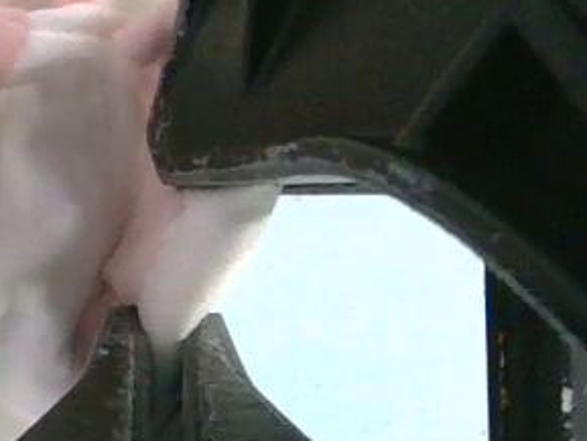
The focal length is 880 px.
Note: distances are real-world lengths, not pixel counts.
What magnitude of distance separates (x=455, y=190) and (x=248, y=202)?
72 mm

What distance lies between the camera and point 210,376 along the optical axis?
10.9cm

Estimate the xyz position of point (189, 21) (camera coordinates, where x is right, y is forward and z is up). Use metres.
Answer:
(-0.015, 0.128, 0.029)

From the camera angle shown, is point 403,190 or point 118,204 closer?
point 403,190

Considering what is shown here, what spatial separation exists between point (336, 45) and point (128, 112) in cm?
5.4

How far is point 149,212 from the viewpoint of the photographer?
0.460 ft

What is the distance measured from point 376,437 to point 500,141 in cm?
15.8

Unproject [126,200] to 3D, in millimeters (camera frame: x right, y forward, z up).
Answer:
(-28, 143, 3)

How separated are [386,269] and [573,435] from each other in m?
0.096

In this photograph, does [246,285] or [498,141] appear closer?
[498,141]

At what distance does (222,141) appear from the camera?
0.395 feet

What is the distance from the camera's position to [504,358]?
25.4 cm

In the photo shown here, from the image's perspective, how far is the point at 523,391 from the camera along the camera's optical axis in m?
0.260

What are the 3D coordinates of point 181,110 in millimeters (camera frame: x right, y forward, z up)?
(-17, 131, 17)

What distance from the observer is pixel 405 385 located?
0.727 ft

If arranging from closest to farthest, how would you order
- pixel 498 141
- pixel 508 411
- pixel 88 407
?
1. pixel 498 141
2. pixel 88 407
3. pixel 508 411

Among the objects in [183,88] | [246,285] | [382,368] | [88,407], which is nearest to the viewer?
[88,407]

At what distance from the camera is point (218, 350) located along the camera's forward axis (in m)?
0.122

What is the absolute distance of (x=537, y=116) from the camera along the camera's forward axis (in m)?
0.068

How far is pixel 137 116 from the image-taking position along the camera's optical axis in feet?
0.462

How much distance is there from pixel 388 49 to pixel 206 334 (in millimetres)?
58

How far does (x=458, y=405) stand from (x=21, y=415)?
0.127 meters

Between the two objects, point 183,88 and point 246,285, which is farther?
point 246,285
